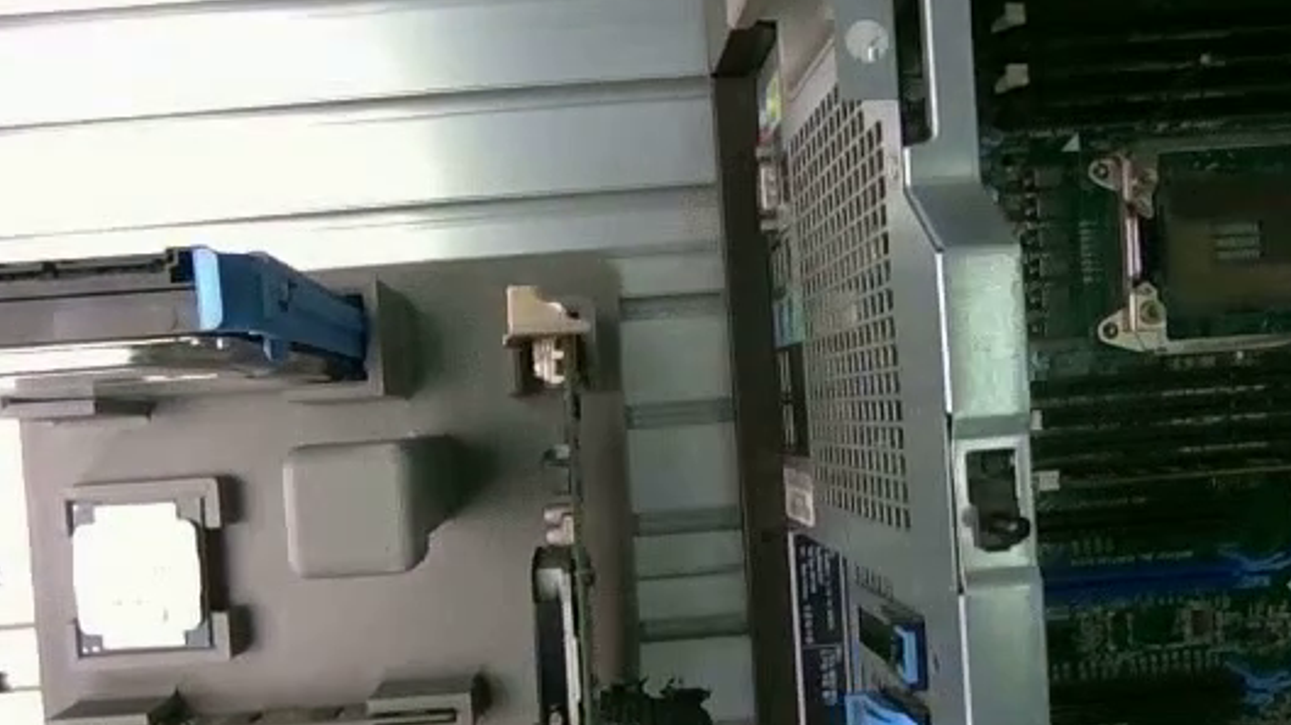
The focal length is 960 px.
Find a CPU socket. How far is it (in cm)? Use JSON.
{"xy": [1238, 223], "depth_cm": 33.5}
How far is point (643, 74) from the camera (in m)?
0.349
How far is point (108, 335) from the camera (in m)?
0.198
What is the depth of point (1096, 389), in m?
0.335
